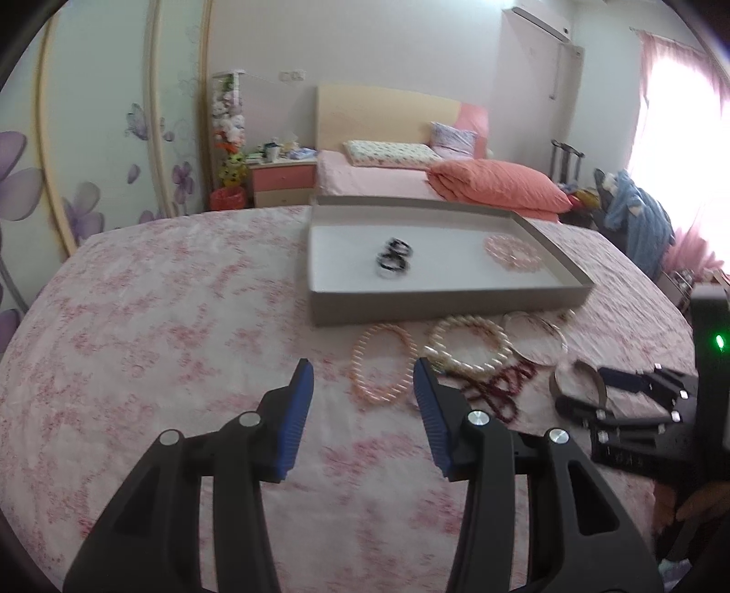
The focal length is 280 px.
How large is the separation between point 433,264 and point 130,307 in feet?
1.088

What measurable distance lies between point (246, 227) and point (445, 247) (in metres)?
0.262

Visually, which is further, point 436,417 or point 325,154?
point 325,154

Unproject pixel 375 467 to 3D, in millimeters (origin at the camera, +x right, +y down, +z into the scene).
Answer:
(7, 97, 139)

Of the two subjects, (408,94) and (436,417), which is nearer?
(436,417)

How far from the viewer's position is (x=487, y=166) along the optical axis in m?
1.195

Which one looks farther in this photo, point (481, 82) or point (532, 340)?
point (481, 82)

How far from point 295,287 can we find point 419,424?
164 millimetres

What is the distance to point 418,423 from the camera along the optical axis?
162 millimetres

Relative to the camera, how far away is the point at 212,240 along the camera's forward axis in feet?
1.038

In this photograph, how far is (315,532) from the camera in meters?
0.105

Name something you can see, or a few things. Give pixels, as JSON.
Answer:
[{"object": "pink bead strand", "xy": [382, 361]}]

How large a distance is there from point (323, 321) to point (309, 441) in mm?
96

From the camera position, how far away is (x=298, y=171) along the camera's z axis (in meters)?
1.733

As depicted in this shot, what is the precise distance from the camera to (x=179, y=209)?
1364 mm

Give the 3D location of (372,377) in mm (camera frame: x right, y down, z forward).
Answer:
(6, 55, 188)

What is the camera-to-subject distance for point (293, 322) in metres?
0.222

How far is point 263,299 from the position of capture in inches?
9.45
